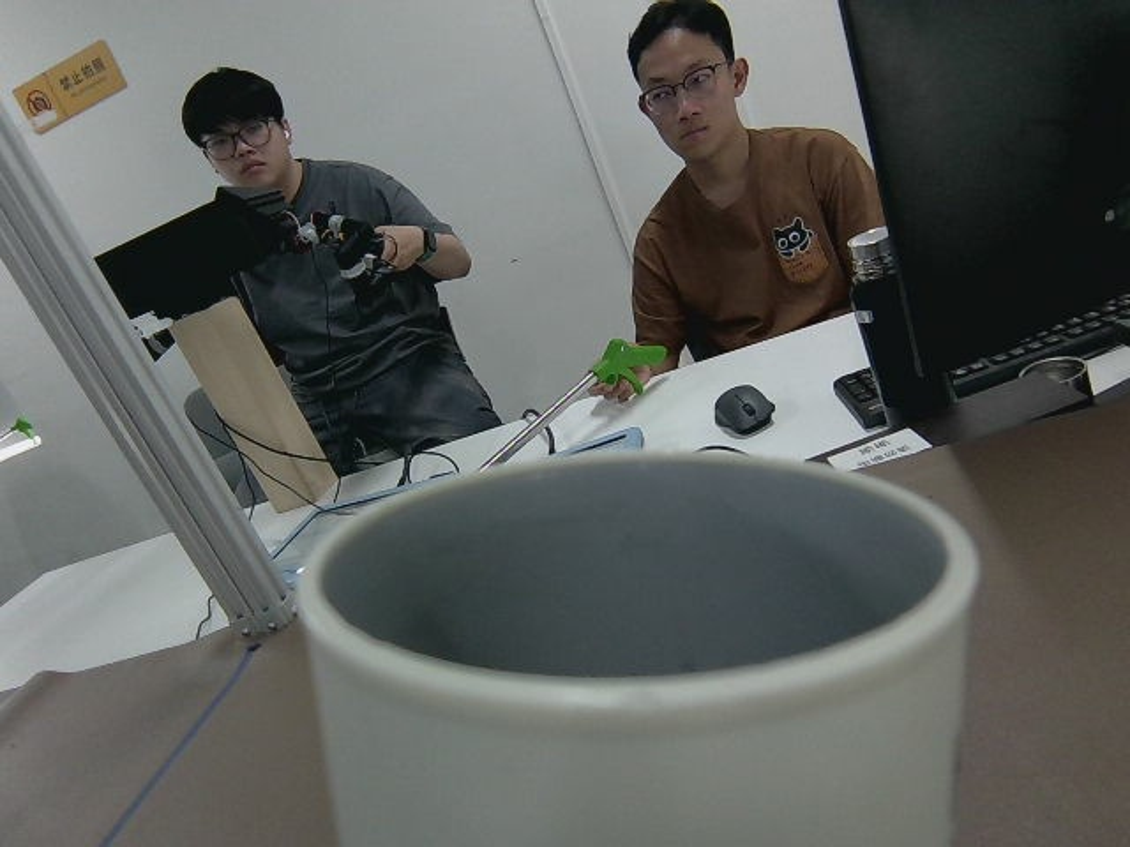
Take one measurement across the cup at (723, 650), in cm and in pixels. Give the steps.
True size ≈ 7.4 cm
Edge pixels: (309, 650), (966, 650)
Size in pixels = 966 - 309 = 657 px
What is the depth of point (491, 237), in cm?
258.6
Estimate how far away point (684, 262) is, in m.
1.58
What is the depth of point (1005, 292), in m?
0.66
